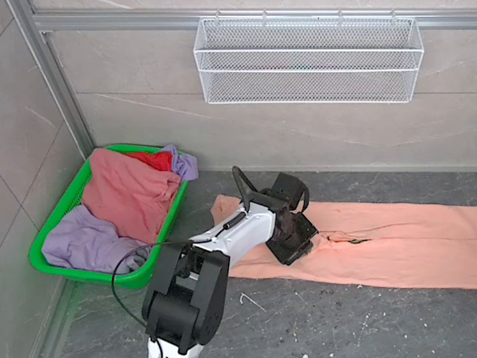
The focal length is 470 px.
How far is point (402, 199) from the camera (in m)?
1.169
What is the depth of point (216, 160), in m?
1.241
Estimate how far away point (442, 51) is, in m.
1.000
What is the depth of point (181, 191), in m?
1.052
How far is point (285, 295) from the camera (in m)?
0.997
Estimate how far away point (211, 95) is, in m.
0.971
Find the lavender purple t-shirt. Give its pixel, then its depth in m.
(84, 240), 1.003 m
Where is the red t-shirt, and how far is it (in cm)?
(159, 160), 108.2 cm
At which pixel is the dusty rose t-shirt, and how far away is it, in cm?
(137, 194), 106.0 cm
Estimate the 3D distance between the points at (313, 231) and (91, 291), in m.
0.498
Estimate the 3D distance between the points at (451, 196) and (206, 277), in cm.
77.6
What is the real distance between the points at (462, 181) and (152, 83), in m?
0.804
